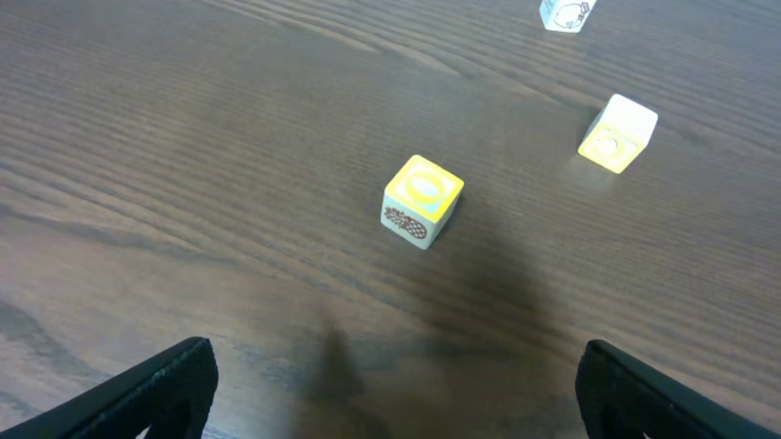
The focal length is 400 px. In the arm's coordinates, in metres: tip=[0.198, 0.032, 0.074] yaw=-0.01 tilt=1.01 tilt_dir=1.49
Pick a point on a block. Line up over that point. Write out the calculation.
Block: at (424, 188)
Going straight down, the gripper lands at: (368, 403)
Error right in the image ≈ 0.021 m
Error up in the image ≈ 0.092 m
Image right, in the arm's axes = (cos(yaw), sin(yaw)) = (cos(-0.01), sin(-0.01)) = (1.000, -0.010)
Image up, in the arm's axes = (-sin(yaw), cos(yaw)) = (0.010, 1.000)
Move = error right × image right + error up × image up = 0.021 × (1.000, -0.010) + 0.092 × (0.010, 1.000) = (0.022, 0.092) m
New position = tip + move = (0.198, 0.032) + (0.022, 0.092) = (0.220, 0.124) m
Distance to move = √(0.022² + 0.092²) = 0.095 m
Lined up before the move (within 0.02 m)? 0.095 ≥ 0.02, so no
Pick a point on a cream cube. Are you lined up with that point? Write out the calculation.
Cream cube: at (570, 18)
Going straight down, the gripper lands at: (368, 403)
Error right in the image ≈ 0.149 m
Error up in the image ≈ 0.281 m
Image right, in the arm's axes = (cos(yaw), sin(yaw)) = (cos(-0.01), sin(-0.01)) = (1.000, -0.010)
Image up, in the arm's axes = (-sin(yaw), cos(yaw)) = (0.010, 1.000)
Move = error right × image right + error up × image up = 0.149 × (1.000, -0.010) + 0.281 × (0.010, 1.000) = (0.152, 0.280) m
New position = tip + move = (0.198, 0.032) + (0.152, 0.280) = (0.350, 0.312) m
Distance to move = √(0.152² + 0.280²) = 0.319 m
Lined up (within 0.02 m)? 0.319 ≥ 0.02, so no
